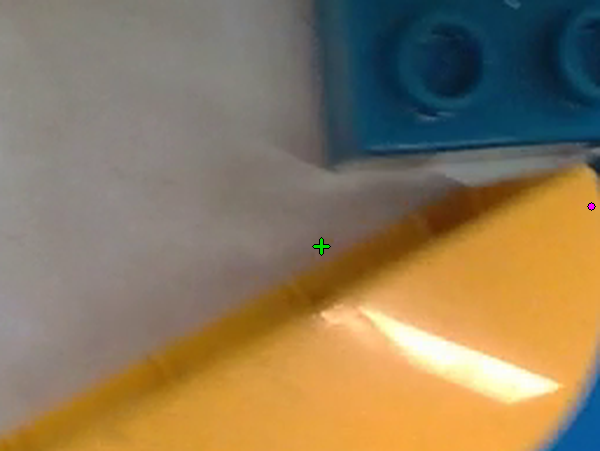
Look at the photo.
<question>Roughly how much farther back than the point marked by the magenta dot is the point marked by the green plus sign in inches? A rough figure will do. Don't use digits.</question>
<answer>one inch</answer>
